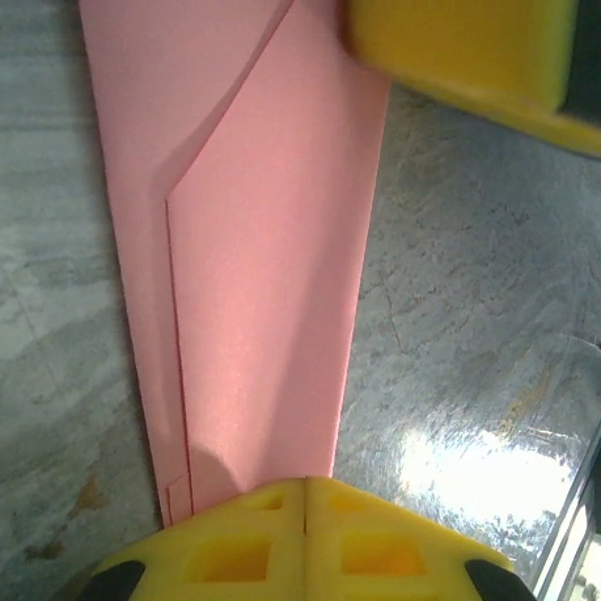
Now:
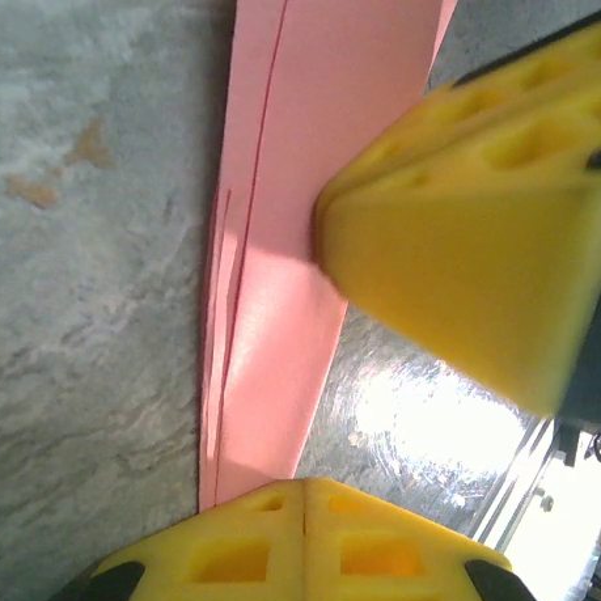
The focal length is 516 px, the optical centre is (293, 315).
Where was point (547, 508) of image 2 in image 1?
[592, 598]
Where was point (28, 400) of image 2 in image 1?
out of view
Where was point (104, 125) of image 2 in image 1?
[97, 477]
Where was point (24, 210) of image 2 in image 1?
[39, 566]
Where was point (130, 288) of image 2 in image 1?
hidden
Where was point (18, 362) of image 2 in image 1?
out of view
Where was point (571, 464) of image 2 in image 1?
out of view
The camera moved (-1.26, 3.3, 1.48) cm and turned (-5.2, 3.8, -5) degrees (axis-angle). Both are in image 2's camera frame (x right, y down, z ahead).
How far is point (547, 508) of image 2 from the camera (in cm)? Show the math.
In image 1: (592, 598)
Lens distortion: small
Without the rotation = (592, 598) rotated by (5.2, -3.8, 5) degrees = (514, 553)
Parallax in y = 553 - 508 = 45 px
Pixels from centre = 553 - 315 = 238 px
Depth = (focal length · move down - pixels from centre · move ahead) / parallax = (516 · 3.3 - 238 · 1.48) / 45 = (1702.8 - 352.24) / 45 = 1350.56 / 45 = 30.0 cm
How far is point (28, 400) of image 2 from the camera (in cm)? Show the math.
In image 1: out of view, so can't triangulate
Depth ≈ 5.4 cm
